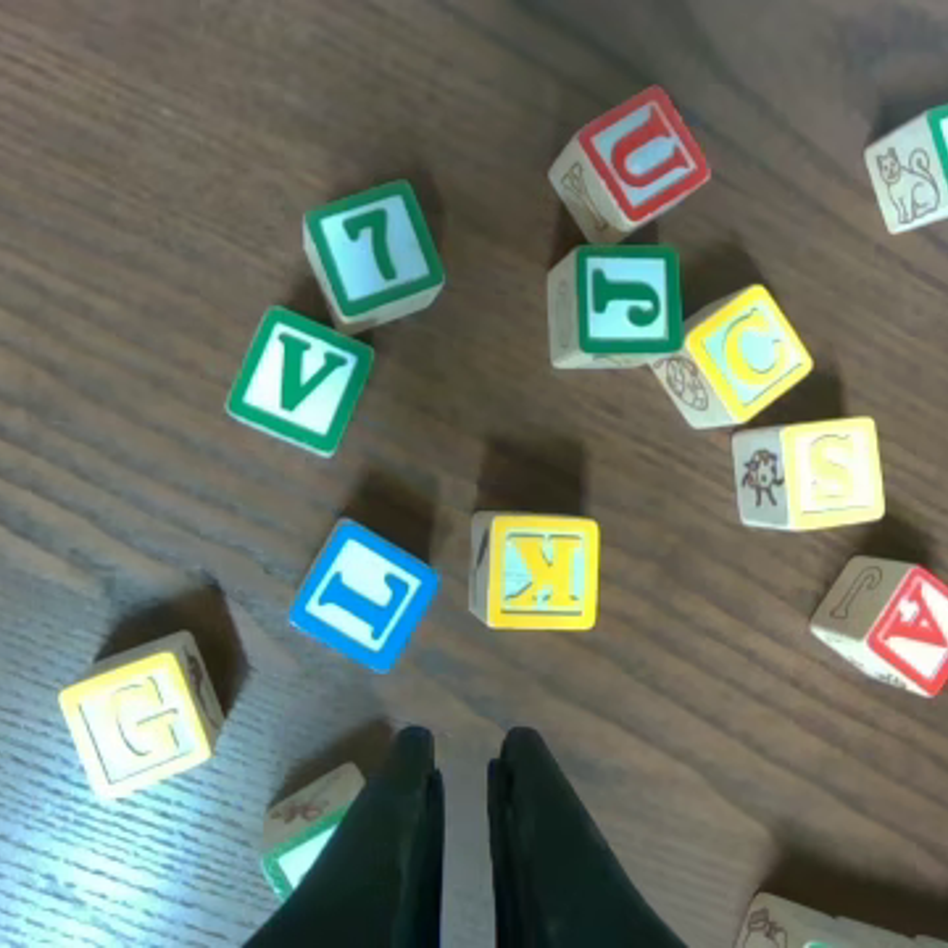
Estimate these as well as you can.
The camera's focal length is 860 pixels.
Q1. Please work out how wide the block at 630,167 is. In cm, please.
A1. Approximately 3.8 cm

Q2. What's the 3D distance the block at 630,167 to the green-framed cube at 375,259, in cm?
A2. Approximately 7.5 cm

